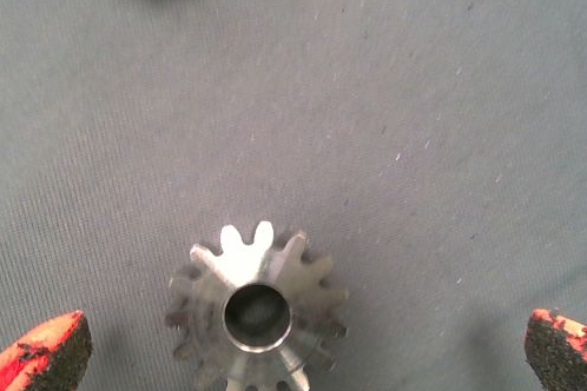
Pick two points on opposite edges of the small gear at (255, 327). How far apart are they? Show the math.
True span ≈ 3.7 cm
Endpoints: (252, 385), (263, 221)
Span in the image = √((263 − 252)² + (385 − 221)²) = 164 px
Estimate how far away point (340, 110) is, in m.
0.123
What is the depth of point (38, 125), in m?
0.117
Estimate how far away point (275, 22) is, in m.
0.121
